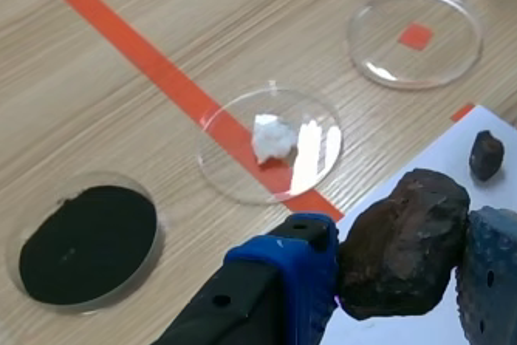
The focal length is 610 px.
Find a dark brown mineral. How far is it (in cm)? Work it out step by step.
Pixel: (488, 150)
Edges: (479, 180), (493, 136)
Span in pixels = √((493 − 479)² + (180 − 136)²) = 46 px
Real span ≈ 2.6 cm
Distance from the camera = focal length × real span / span in pixels = 610 × 2.6 / 46 = 34.5 cm
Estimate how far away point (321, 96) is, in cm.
39.2
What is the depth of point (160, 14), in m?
0.440
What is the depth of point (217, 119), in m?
0.386
